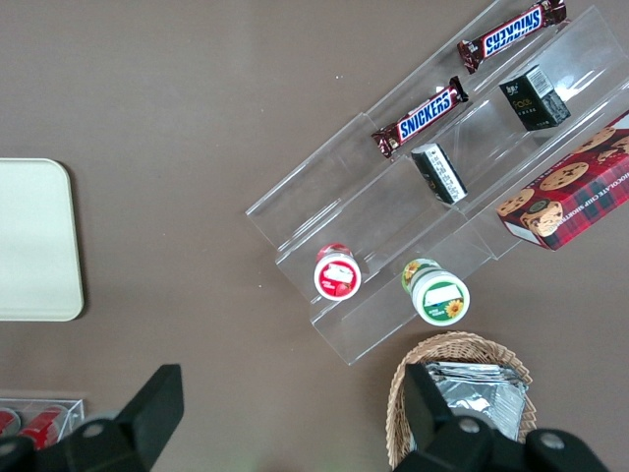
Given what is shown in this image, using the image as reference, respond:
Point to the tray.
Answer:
[34, 241]

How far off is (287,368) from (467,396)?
0.281m

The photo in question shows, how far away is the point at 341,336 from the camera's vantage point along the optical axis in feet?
1.948

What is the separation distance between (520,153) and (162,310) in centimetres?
59.6

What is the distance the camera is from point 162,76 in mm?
558

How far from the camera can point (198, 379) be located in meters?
0.650

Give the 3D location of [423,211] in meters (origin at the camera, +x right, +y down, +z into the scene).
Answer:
(0.159, -0.033, 0.603)

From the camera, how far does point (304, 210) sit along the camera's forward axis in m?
0.599

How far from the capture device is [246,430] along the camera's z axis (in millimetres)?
667

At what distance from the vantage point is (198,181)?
587mm

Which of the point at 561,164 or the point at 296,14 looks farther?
the point at 296,14

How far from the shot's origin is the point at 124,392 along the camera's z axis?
658 millimetres

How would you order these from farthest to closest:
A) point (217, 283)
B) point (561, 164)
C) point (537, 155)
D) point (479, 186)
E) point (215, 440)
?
point (215, 440), point (217, 283), point (479, 186), point (537, 155), point (561, 164)

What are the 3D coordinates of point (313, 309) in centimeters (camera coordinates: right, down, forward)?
(-1.2, 12.2, 62.4)

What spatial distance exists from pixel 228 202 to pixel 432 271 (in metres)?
0.337

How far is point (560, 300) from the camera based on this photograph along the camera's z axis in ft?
2.093

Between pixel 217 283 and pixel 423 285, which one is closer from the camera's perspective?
pixel 423 285

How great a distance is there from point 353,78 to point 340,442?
23.24 inches
